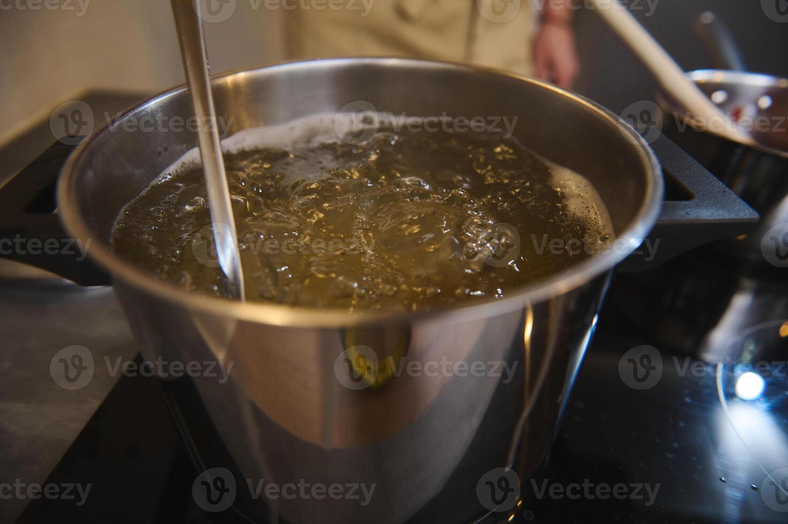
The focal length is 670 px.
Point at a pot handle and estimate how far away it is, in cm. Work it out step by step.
Position in the image: (689, 210)
Edge pixels: (642, 270), (711, 174)
Size in pixels = sqrt((711 - 642)**2 + (270 - 174)**2) = 118 px
Actual size ~ 5.9 cm
Depth = focal length * actual size / size in pixels = 670 * 5.9 / 118 = 33.5 cm
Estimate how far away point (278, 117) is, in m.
0.47
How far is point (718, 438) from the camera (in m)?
0.41
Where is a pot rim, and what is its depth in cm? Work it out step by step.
Position in the image: (346, 317)
Edge pixels: (76, 236), (658, 213)
Size in pixels = sqrt((658 - 76)**2 + (236 - 213)**2) = 582 px
Actual size ~ 21.6 cm
Depth = focal length * actual size / size in pixels = 670 * 21.6 / 582 = 24.9 cm
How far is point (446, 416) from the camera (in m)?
0.29
